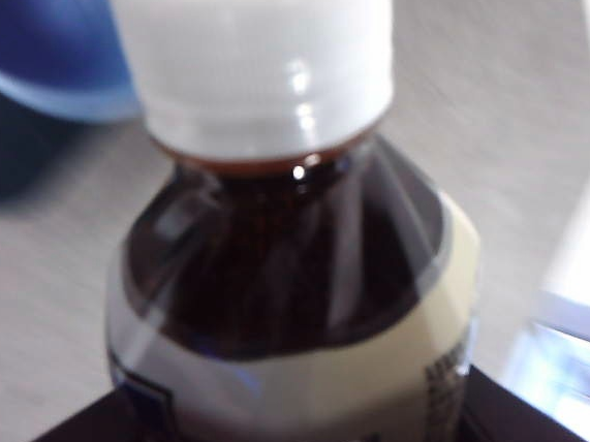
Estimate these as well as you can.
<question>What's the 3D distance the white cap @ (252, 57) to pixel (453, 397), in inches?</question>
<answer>It's about 2.4 in.</answer>
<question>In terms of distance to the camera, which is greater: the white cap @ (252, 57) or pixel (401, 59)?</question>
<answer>Pixel (401, 59) is farther.</answer>
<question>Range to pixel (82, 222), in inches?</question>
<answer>Depth: 9.8 in.</answer>
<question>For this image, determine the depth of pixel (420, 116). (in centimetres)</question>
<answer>The camera is 40.3 cm from pixel (420, 116).</answer>
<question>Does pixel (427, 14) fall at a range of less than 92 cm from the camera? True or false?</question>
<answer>True</answer>
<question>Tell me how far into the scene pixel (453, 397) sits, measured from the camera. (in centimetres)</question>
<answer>Approximately 7.5 cm.</answer>
